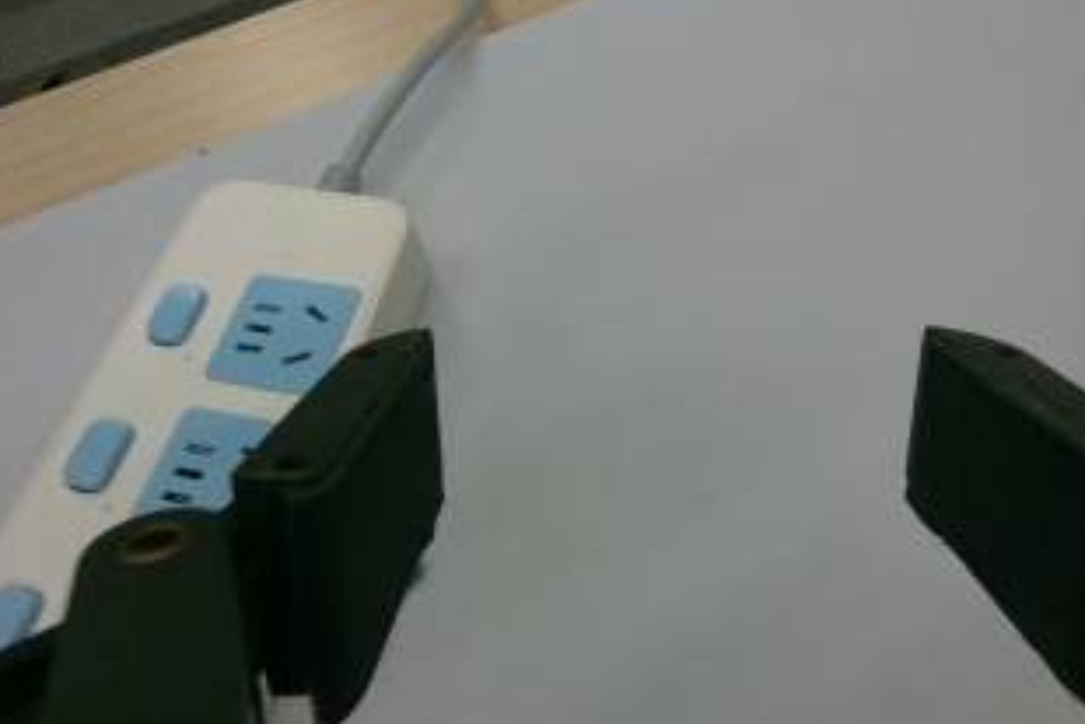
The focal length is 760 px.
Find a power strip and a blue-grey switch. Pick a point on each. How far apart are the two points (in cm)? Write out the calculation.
Power strip: at (288, 278), depth ≈ 21.5 cm
Blue-grey switch: at (103, 445), depth ≈ 19.0 cm
Gap in the image plane ≈ 5.7 cm
Depth gap = 21.5 - 19.0 = 2.5 cm
Total distance = √(gap in the image plane² + depth gap²) = √(5.7² + 2.5²) = 6.2 cm
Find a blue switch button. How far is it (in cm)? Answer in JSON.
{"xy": [187, 299], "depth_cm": 21.0}
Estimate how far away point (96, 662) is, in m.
0.053
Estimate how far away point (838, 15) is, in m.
0.309
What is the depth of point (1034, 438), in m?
0.078
